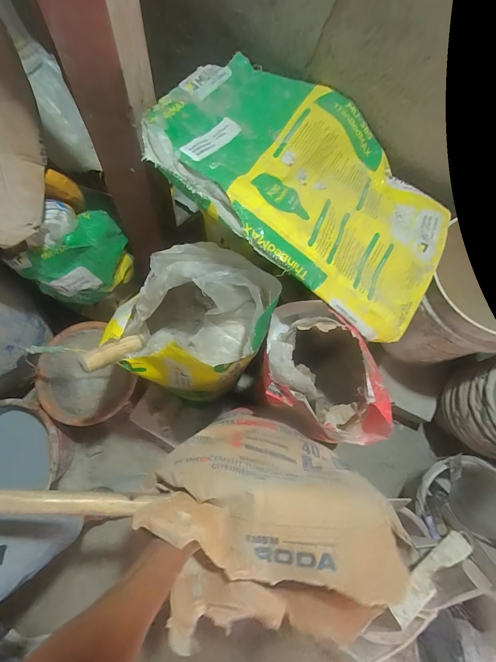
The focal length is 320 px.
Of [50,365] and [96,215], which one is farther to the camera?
[50,365]

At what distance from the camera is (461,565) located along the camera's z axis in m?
0.558

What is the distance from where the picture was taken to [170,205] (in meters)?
0.789

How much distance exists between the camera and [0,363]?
80.4 centimetres

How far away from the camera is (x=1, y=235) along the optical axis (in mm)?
587

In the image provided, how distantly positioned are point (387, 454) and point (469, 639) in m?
0.432

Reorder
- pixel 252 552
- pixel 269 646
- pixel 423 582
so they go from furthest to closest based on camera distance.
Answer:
pixel 269 646
pixel 423 582
pixel 252 552

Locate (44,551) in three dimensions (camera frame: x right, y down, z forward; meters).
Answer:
(-0.359, 0.387, 0.556)

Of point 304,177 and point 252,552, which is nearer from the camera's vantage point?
point 252,552

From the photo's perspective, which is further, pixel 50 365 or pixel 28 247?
pixel 50 365

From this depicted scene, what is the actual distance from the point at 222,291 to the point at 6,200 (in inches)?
17.66

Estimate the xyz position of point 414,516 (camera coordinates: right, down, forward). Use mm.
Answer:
(417, 462, 789)

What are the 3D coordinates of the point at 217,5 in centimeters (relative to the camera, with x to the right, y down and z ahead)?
(-6.4, -67.8, 66.0)

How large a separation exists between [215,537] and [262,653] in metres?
0.698

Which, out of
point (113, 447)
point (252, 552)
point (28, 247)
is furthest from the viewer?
point (113, 447)

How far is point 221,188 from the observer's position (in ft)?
1.640

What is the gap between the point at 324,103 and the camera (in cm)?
63.4

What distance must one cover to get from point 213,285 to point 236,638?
3.004 feet

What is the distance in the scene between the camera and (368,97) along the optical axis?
2.108 feet

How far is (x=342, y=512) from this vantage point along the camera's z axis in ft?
1.322

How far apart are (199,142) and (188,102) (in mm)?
92

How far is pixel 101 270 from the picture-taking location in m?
0.780

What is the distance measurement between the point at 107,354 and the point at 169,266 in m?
0.188
